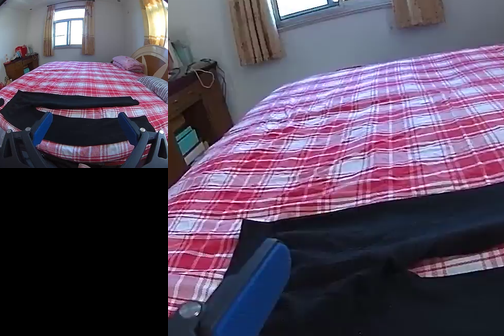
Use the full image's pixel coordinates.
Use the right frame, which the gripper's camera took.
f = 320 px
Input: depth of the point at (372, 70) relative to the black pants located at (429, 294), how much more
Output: 112.9 centimeters.
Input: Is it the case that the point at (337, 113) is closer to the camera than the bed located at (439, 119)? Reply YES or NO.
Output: NO
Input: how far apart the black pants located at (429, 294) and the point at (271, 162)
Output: Straight line: 53.5 centimeters.
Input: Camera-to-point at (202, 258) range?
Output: Approximately 48.8 centimeters.
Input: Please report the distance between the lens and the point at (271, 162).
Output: Around 76.4 centimeters.
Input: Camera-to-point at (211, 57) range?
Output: 255.0 centimeters, roughly.
